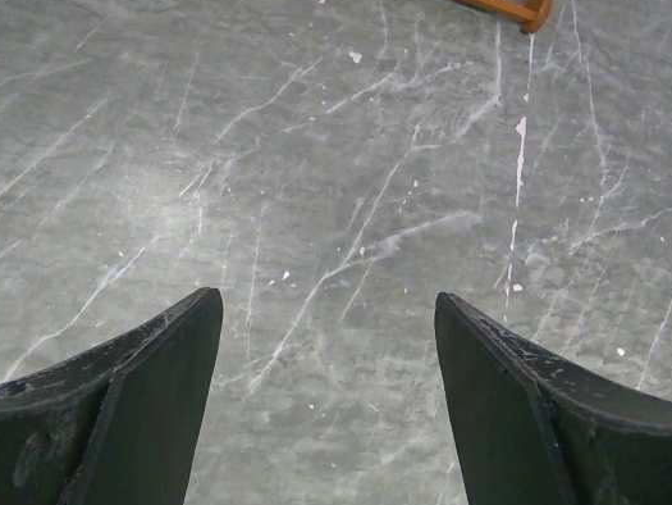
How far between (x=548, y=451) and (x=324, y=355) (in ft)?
1.073

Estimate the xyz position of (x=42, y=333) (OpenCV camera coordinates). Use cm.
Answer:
(-20.6, 5.7, 34.8)

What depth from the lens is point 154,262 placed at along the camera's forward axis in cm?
37.8

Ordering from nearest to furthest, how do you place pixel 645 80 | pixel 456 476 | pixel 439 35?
pixel 456 476 → pixel 439 35 → pixel 645 80

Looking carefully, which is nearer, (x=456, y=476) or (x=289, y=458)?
(x=289, y=458)

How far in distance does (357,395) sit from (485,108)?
300 millimetres

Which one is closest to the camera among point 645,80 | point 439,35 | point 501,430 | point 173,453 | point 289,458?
point 501,430

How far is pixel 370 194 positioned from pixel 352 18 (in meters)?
0.182

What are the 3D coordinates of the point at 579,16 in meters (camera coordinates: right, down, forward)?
(0.272, -0.265, 0.552)

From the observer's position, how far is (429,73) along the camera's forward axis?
48.3cm

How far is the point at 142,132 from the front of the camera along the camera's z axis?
402mm

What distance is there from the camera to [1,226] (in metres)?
0.359

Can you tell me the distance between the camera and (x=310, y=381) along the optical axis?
0.382 meters

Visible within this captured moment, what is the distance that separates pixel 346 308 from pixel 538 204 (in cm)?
21.5

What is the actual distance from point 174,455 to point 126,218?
306 millimetres

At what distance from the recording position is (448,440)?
39.4 cm

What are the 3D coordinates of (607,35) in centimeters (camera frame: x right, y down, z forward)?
(30.5, -24.4, 55.5)

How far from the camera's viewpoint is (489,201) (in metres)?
0.460

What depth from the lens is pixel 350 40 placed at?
47.2 cm

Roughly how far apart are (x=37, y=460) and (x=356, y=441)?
34.1 centimetres

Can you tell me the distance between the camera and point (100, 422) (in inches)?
3.07

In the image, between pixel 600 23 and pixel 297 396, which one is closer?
pixel 297 396

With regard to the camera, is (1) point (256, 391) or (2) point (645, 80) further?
(2) point (645, 80)
